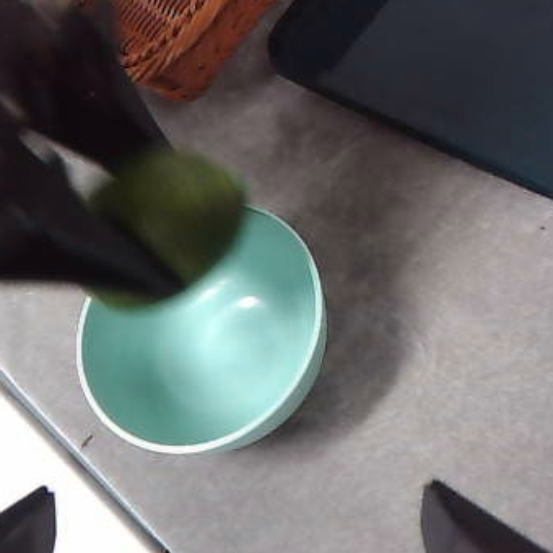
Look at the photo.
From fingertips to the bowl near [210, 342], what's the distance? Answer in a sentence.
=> The bowl near [210, 342] is located 10.1 in from the end effector's fingertips.
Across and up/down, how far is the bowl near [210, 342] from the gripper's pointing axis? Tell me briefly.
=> Move the gripper 0.6 in left and 2.8 in down.
